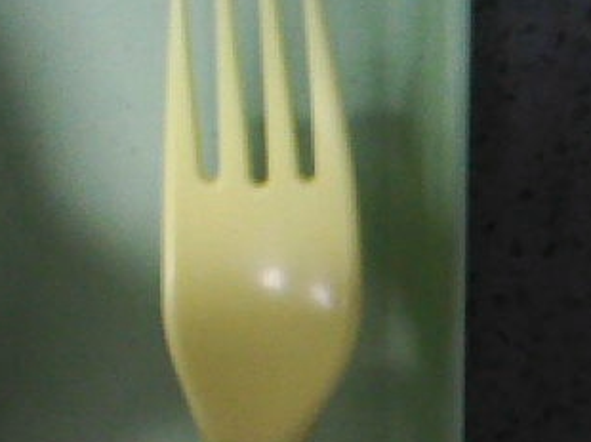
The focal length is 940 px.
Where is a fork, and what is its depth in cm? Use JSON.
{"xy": [262, 250], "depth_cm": 11.1}
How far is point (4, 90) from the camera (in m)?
0.136
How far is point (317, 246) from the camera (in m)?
0.111
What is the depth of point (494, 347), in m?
0.143
